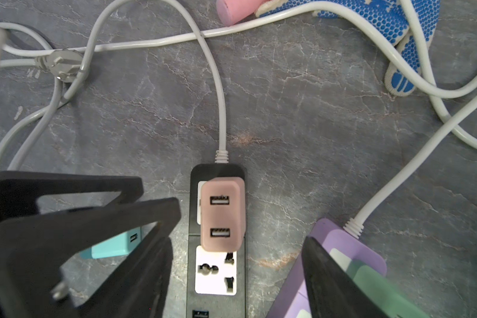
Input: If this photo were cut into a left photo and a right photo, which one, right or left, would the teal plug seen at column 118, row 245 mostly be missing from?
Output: Right
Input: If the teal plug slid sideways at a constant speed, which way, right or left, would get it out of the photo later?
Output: Right
